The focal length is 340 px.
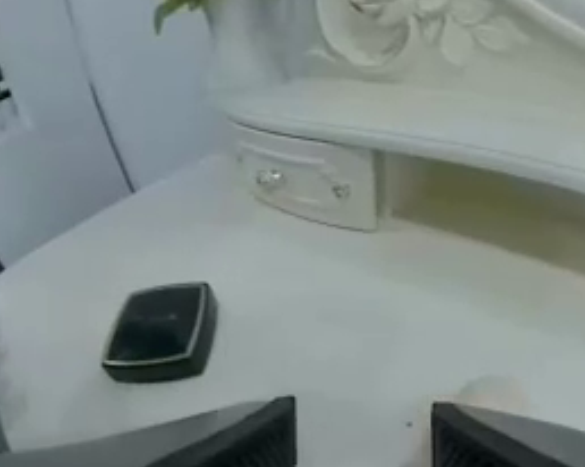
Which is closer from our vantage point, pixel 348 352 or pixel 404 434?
pixel 404 434

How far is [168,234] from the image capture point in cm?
33.3

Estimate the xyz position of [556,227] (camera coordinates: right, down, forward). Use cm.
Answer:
(22.2, -0.6, 23.6)

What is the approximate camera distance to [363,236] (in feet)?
0.907

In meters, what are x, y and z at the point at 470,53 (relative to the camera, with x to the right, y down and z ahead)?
(0.148, -0.158, 0.249)

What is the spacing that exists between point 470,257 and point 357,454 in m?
0.165

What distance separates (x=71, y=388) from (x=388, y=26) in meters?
0.384

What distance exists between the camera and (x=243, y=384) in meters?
0.186

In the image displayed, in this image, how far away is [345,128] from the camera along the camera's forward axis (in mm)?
240

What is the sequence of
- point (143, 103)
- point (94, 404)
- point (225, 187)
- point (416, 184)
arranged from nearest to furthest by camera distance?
point (94, 404) → point (416, 184) → point (225, 187) → point (143, 103)

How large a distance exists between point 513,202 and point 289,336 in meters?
0.233

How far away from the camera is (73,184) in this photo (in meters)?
1.275

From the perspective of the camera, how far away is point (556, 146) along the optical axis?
0.559 ft

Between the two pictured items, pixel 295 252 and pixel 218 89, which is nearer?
pixel 295 252

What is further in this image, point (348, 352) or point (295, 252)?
point (295, 252)

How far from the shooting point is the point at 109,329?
0.240m

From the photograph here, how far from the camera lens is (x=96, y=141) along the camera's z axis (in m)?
1.276

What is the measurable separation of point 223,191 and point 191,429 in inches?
12.85

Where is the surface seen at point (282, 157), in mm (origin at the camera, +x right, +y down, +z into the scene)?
(-9, -64, 286)

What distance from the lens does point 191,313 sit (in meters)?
0.213

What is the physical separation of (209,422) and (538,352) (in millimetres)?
180

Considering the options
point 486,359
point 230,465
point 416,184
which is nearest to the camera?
point 230,465

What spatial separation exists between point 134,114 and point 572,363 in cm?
129.4
